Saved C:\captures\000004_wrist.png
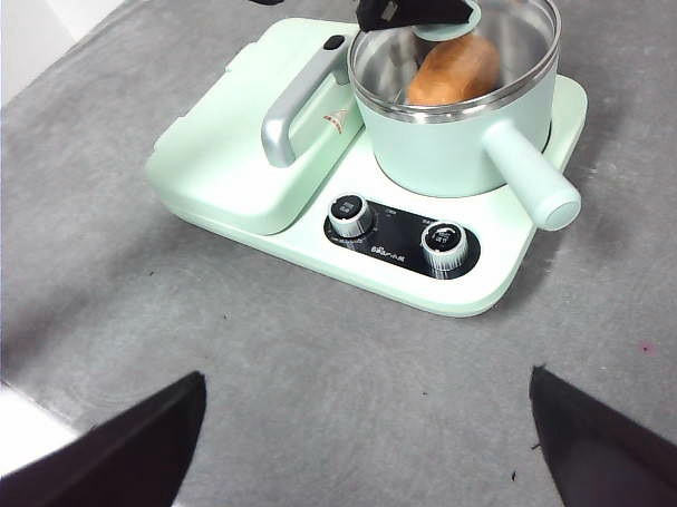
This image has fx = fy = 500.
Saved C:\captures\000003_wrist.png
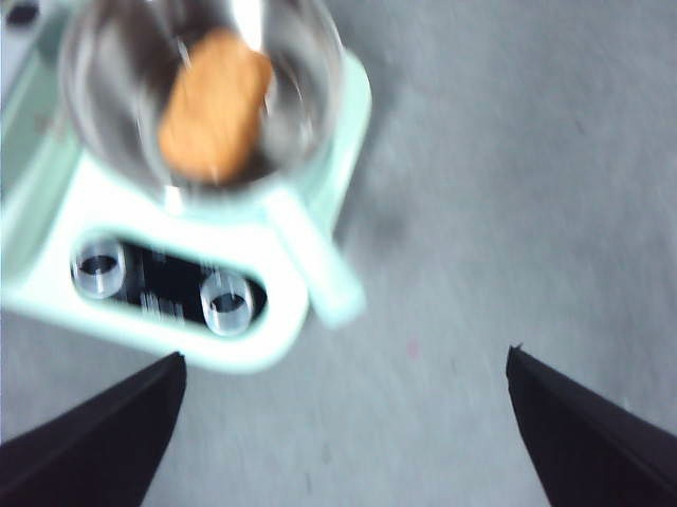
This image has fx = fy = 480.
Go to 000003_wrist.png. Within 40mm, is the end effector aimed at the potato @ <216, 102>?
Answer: no
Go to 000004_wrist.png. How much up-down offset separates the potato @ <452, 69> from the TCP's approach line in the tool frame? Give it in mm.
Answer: up 73mm
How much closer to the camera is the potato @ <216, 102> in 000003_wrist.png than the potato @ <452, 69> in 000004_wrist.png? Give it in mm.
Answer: 104mm
